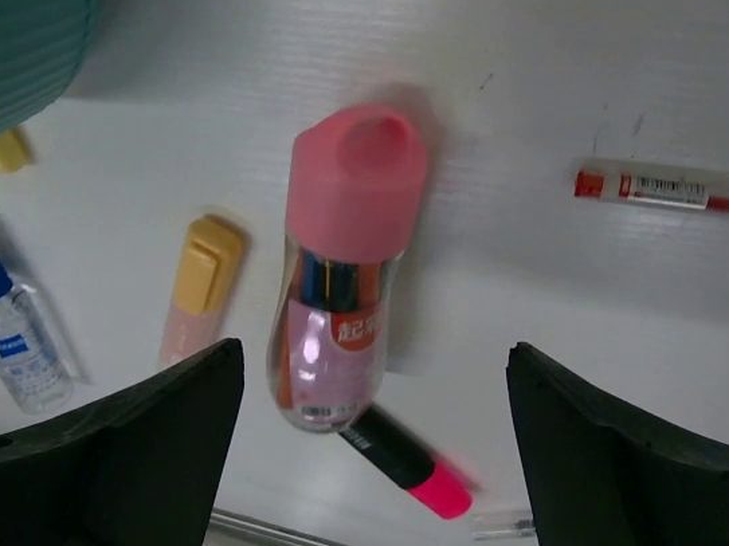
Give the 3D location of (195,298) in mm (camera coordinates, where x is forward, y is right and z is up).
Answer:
(238, -75, -11)

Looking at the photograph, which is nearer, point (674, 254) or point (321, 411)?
point (674, 254)

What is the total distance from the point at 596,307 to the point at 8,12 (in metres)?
0.200

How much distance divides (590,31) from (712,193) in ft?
0.201

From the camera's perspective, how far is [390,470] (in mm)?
275

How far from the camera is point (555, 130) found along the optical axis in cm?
16.0

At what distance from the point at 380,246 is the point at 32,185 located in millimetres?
184

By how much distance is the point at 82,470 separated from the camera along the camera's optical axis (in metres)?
0.076

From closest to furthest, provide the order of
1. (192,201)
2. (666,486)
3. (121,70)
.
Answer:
1. (666,486)
2. (121,70)
3. (192,201)

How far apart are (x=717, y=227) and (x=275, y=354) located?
6.30 inches

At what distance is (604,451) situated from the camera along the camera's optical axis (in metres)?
0.078

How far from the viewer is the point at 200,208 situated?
0.743 ft

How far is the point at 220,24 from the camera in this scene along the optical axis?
0.175 m

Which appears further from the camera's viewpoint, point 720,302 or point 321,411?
point 321,411

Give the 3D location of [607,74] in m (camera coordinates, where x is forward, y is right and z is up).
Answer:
(0.146, 0.069, 0.056)

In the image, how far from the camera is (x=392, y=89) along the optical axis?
0.554ft

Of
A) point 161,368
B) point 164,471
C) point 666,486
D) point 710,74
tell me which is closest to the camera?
point 666,486

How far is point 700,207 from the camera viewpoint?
0.153 m

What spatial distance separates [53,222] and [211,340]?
0.094 m

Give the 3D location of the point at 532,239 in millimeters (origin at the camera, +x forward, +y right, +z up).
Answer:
(184, 60, 12)

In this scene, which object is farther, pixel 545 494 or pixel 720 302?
pixel 720 302

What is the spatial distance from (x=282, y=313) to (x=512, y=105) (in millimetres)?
106

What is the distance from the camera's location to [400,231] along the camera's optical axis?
0.539 feet
